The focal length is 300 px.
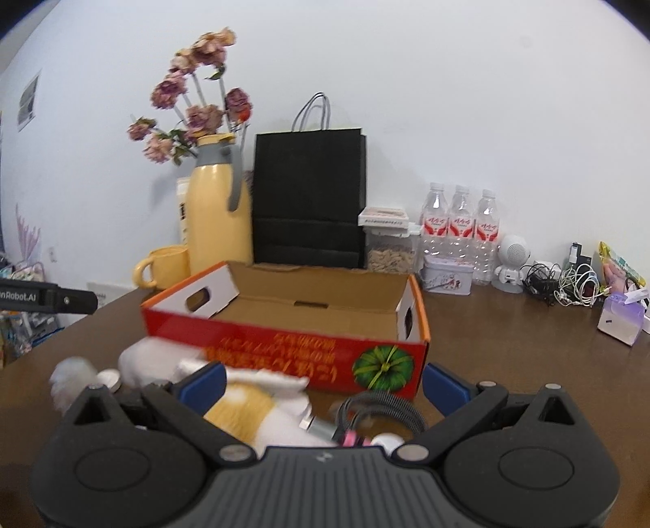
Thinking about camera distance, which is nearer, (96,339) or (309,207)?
(96,339)

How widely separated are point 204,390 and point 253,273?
0.433 metres

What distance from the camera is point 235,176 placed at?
0.498 m

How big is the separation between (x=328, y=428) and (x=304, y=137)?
1.932ft

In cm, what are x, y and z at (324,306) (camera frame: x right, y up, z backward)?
(-0.1, -2.4, -52.0)

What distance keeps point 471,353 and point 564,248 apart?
0.521m

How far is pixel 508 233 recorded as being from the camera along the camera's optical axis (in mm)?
642

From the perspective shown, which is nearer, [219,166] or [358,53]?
[219,166]

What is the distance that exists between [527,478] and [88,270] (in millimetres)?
1526

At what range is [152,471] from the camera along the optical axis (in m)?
0.044

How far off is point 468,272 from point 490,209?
17.5 cm

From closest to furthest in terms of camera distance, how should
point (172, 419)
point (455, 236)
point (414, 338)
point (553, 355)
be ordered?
point (172, 419) < point (414, 338) < point (553, 355) < point (455, 236)

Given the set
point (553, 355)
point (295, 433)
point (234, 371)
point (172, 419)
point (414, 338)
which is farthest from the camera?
point (553, 355)

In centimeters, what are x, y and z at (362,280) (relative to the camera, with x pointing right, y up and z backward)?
(6.0, 2.1, -49.5)

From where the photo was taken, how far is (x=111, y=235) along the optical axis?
0.958m

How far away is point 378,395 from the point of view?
0.270 meters

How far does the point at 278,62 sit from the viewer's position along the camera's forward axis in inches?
24.59

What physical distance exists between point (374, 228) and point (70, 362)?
54.8cm

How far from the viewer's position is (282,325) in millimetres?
456

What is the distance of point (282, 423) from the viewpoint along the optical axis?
0.662 feet

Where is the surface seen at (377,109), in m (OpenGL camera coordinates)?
(0.124, 0.440, -0.624)

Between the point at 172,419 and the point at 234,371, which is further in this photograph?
the point at 234,371

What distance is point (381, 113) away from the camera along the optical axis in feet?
2.050
